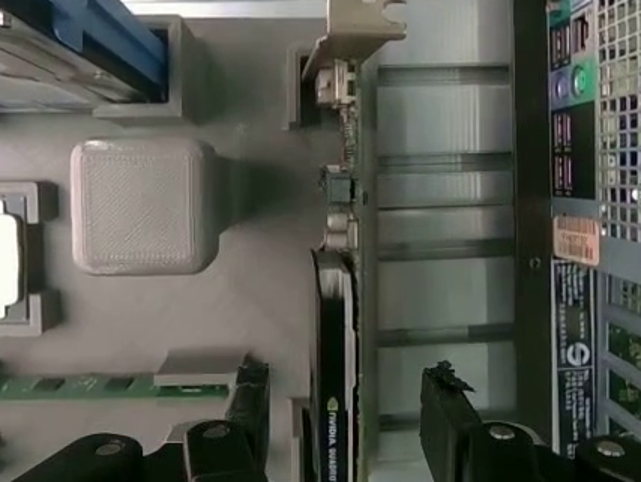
Along the viewing direction, how far away is the grey holder @ (242, 286) (cm)? Round it. Use a full sentence.
Answer:
The picture puts the grey holder @ (242, 286) at a depth of 26 cm.
Give the 3D distance separating the gpu @ (335, 314) and the grey holder @ (242, 286). (Unit: cm) Round it. Use a full sentence.
Answer:
Between the gpu @ (335, 314) and the grey holder @ (242, 286), the distance is 8 cm.
Is the point at (517, 466) further away from the camera than the gpu @ (335, 314)? (Y/N)
Answer:
N.
What's the distance from my viewpoint to the point at (66, 266) (cm)? Round it. Use a full sentence.
Answer:
As far as I can tell, the point at (66, 266) is 26 cm from the camera.
What's the camera depth reading for the point at (84, 119) (cm)? Round it. Use a full sentence.
Answer:
The point at (84, 119) sits 25 cm from the camera.
Distance of the point at (198, 328) from the lens (cm)? Round it. Use a full sentence.
Answer:
The distance between the lens and the point at (198, 328) is 27 cm.
